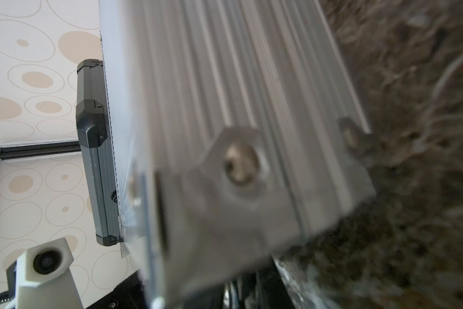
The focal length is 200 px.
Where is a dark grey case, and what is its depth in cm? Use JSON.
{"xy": [93, 122], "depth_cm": 28.1}
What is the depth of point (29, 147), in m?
0.71
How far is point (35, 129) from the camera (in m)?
0.67
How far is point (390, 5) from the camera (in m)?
0.06
